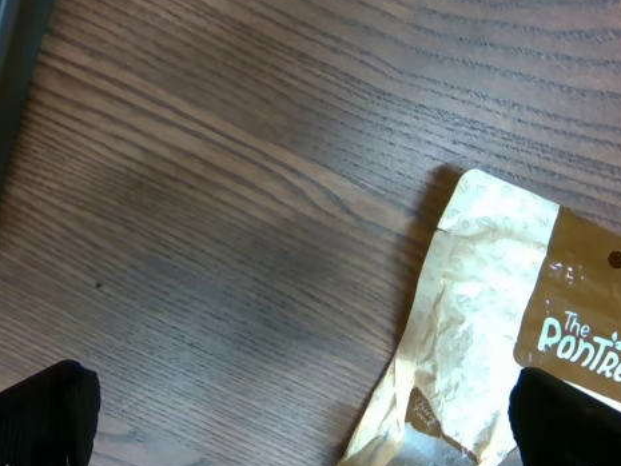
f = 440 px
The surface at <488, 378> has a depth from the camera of 17.5cm.
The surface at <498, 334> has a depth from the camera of 17.3cm.
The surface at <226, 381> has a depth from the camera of 22.0cm.
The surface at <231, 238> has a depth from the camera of 20.5cm.
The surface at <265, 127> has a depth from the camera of 19.4cm.
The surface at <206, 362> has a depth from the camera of 21.8cm.
